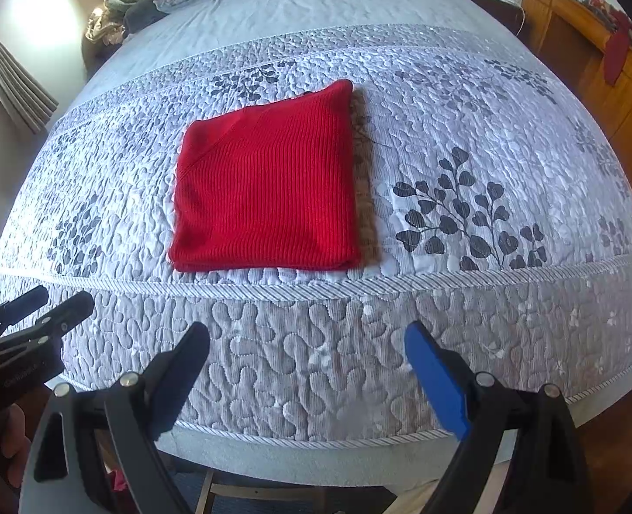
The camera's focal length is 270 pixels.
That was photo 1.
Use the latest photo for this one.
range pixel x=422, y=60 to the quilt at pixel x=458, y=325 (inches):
18.9
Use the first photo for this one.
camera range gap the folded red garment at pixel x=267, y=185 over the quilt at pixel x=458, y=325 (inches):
3.3
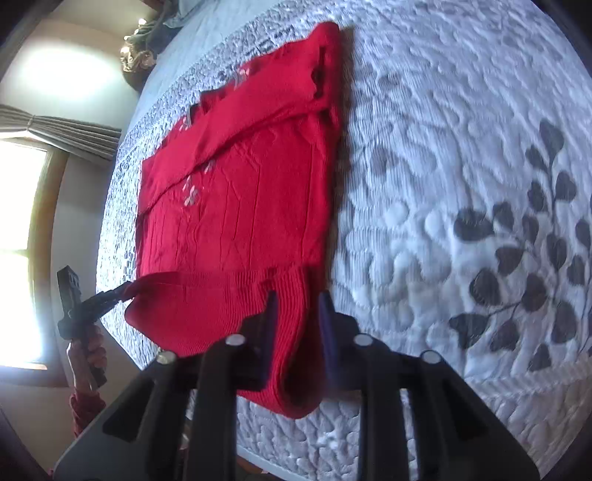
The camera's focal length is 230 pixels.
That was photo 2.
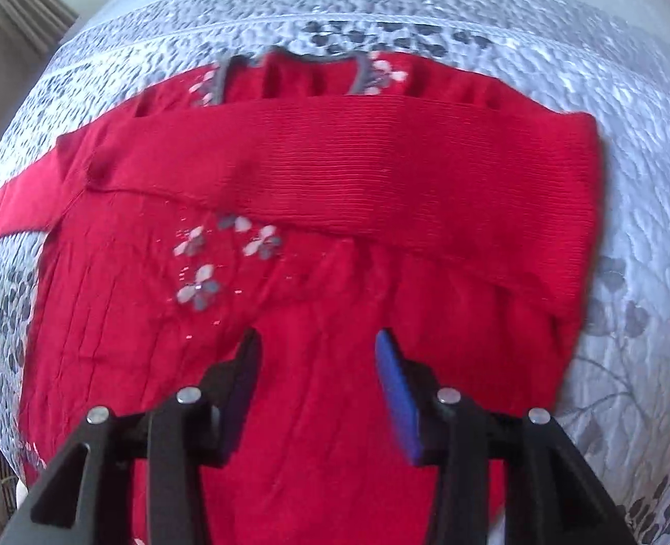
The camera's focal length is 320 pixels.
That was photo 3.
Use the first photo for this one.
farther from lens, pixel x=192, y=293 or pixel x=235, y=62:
pixel x=235, y=62
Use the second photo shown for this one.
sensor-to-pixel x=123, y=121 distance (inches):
43.7
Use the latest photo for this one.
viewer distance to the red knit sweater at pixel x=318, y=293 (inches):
7.0
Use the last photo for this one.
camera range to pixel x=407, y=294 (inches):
6.6
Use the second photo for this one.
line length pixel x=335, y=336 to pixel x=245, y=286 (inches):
5.3
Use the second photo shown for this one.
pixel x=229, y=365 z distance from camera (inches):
2.6
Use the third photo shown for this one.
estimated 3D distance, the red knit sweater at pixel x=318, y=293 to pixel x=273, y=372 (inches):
2.0
